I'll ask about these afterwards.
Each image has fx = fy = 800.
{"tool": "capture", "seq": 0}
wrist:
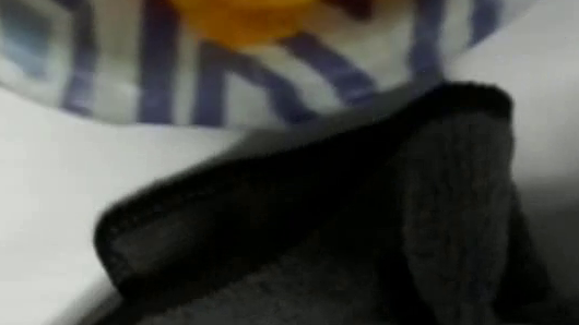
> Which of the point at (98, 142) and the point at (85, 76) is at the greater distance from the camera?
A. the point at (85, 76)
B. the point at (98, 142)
B. the point at (98, 142)
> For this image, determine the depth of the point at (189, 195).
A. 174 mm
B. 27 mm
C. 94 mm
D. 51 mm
A. 174 mm
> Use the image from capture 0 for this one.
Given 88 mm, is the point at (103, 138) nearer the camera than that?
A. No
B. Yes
A. No
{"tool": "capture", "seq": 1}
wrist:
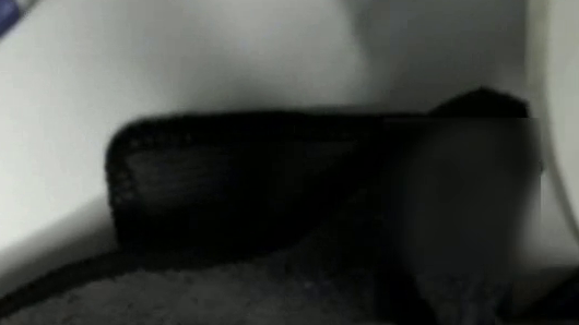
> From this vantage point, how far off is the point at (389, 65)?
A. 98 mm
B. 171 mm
B. 171 mm
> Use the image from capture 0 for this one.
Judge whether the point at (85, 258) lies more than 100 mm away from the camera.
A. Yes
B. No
A. Yes
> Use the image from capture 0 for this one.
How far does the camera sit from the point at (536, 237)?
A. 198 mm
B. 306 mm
A. 198 mm
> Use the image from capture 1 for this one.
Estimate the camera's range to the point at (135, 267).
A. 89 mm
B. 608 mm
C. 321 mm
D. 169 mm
D. 169 mm
